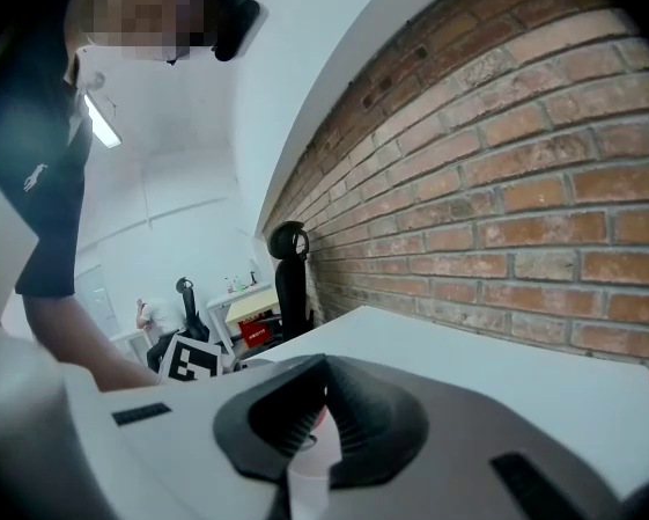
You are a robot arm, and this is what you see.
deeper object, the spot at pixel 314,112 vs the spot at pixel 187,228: The spot at pixel 187,228
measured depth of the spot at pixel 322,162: 0.65 meters
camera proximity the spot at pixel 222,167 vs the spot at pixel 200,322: The spot at pixel 200,322
